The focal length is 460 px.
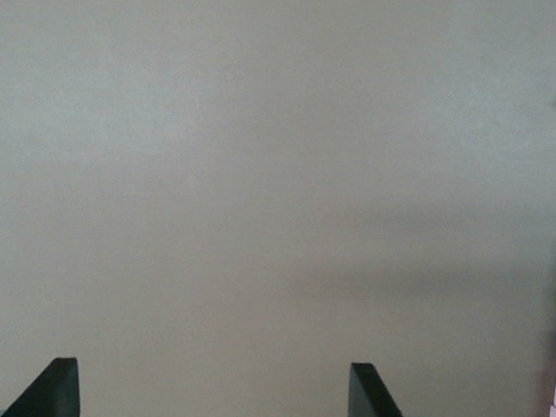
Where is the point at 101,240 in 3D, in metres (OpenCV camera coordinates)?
(-0.245, 0.044, 0.621)

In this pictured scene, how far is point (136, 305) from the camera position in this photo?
2.082ft

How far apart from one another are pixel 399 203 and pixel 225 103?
0.883 ft

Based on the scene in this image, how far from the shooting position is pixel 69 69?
0.59m

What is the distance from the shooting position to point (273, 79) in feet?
1.99

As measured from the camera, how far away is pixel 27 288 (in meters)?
0.62

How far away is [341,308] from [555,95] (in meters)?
0.40

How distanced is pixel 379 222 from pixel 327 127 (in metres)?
0.15

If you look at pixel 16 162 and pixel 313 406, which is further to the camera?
pixel 313 406

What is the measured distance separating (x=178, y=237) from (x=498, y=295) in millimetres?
447

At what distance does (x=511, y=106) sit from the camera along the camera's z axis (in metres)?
0.62

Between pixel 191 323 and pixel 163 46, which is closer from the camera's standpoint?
pixel 163 46

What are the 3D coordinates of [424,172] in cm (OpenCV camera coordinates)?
(19.4, -4.7, 62.9)

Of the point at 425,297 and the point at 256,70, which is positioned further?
the point at 425,297

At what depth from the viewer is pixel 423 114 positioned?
2.033 feet

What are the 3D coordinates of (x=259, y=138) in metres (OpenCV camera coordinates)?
(-0.025, -0.093, 0.614)

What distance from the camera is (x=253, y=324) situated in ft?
2.12

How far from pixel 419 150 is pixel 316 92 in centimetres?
15.7

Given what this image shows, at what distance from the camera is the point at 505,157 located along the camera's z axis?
24.85 inches

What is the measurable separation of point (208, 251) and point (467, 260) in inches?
13.95

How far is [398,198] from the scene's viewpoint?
24.88 inches
